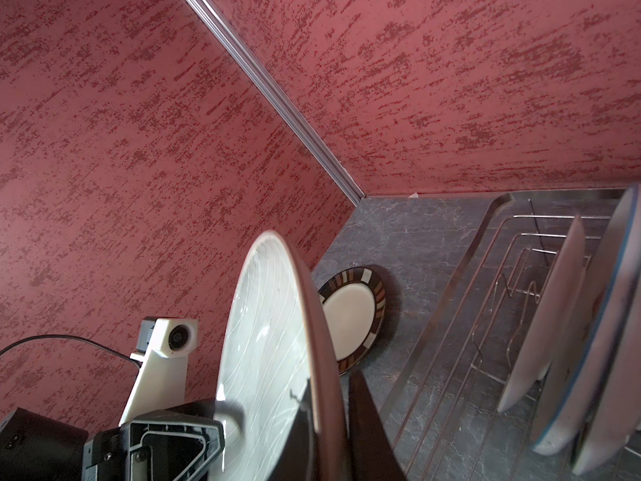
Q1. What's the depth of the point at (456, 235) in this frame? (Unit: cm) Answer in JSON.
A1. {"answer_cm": 49.3}

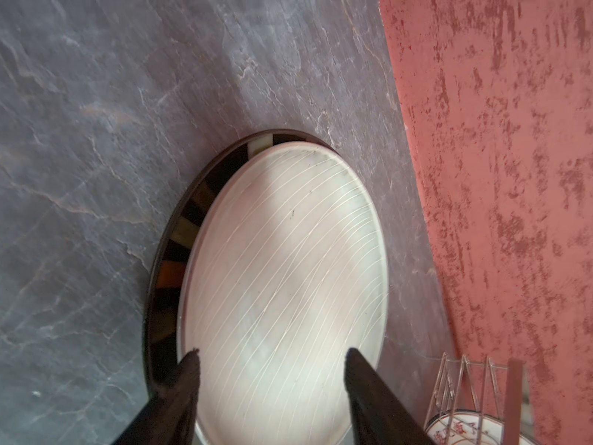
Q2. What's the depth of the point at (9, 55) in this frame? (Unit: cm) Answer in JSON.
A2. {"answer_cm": 9.1}

